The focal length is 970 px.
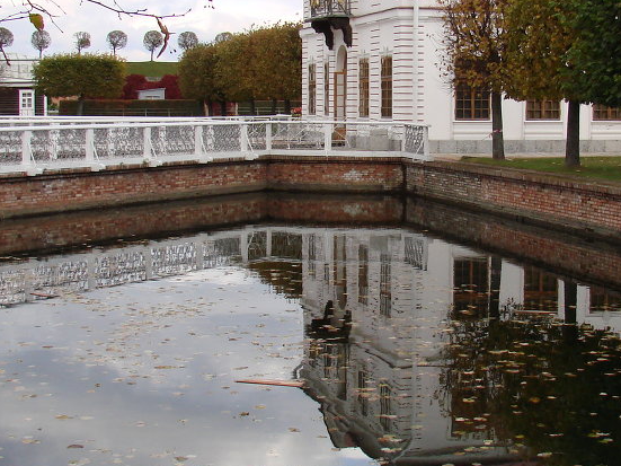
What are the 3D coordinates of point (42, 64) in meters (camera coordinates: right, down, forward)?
(-17.41, -10.95, 64.03)

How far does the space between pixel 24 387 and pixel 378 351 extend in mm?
3514

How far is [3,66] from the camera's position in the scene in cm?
6885

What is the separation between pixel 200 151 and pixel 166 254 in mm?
11198

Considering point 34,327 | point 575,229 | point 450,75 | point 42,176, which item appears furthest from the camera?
point 450,75

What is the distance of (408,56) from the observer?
107 ft

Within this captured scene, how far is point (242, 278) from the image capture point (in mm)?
15014

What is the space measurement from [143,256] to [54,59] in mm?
50622

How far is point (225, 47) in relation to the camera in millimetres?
57622

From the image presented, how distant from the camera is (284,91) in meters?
49.5

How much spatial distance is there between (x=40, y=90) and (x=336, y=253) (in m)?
52.2

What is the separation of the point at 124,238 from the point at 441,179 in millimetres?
9981

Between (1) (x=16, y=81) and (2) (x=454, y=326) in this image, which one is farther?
(1) (x=16, y=81)

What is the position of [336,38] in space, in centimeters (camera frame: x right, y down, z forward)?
(103, -770, 3841)

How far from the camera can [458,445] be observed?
730 centimetres

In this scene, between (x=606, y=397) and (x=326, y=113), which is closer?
(x=606, y=397)

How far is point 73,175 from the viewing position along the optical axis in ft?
78.6

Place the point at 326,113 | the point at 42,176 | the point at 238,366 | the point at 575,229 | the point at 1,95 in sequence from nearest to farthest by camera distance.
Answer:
the point at 238,366, the point at 575,229, the point at 42,176, the point at 326,113, the point at 1,95

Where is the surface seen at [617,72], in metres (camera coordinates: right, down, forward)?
(6.92, -3.61, 21.55)

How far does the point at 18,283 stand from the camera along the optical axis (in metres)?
14.4

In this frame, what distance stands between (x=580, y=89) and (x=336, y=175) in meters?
9.18

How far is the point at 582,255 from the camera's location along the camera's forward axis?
16.8m
